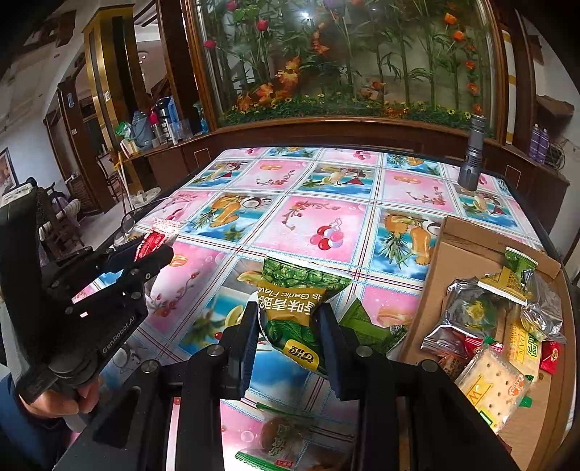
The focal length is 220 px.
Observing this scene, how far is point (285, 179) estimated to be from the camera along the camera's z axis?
1.391 ft

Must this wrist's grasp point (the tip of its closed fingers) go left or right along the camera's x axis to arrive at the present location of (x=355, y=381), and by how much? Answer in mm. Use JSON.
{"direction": "right", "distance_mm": 22}

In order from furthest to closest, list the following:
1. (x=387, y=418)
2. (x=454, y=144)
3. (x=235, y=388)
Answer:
(x=454, y=144) → (x=235, y=388) → (x=387, y=418)

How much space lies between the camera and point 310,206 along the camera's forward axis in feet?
1.087

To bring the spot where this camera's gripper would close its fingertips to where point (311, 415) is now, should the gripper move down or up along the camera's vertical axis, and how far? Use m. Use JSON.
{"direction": "down", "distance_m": 0.083}

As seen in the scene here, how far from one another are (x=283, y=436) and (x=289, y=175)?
0.429m

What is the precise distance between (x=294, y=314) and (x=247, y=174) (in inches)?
17.04

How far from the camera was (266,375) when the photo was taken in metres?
0.157

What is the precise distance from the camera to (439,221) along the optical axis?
0.262m

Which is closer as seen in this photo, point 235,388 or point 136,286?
point 235,388

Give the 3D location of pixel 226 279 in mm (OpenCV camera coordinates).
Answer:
(-67, 33, 243)

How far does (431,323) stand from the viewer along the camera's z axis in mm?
160

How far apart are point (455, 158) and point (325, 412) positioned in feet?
4.392

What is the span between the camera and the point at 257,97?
1.104 meters

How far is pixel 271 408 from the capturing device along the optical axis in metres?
0.125

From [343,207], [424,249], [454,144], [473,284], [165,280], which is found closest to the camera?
[473,284]

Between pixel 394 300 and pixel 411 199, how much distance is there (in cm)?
20.5

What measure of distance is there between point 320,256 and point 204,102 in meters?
1.456

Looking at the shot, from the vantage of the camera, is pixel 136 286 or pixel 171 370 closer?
pixel 171 370

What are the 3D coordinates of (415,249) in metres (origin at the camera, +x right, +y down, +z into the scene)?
(0.154, -0.001, 0.233)

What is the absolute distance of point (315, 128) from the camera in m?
1.089

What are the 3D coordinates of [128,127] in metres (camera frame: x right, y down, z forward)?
(-1.342, -1.040, 1.316)

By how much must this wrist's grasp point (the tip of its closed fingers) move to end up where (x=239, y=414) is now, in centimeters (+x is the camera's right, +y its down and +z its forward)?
(-3.7, 8.9, 0.4)

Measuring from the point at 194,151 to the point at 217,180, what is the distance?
1099mm

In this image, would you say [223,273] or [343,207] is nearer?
[223,273]

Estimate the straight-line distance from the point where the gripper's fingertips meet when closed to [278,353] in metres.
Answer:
0.065

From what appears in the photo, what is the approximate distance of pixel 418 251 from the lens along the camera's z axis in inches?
9.00
